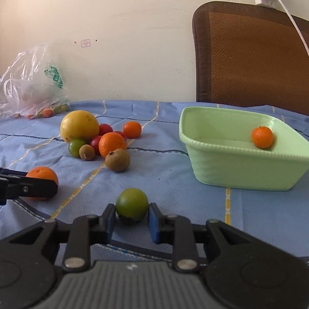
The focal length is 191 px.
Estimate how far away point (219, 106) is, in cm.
39.4
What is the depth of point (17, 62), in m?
0.47
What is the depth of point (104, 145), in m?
0.25
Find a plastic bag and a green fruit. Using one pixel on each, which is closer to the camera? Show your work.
Plastic bag: pixel (27, 86), depth ≈ 47.4 cm
Green fruit: pixel (131, 205), depth ≈ 13.7 cm
Depths: 13.7 < 47.4
Closer: green fruit
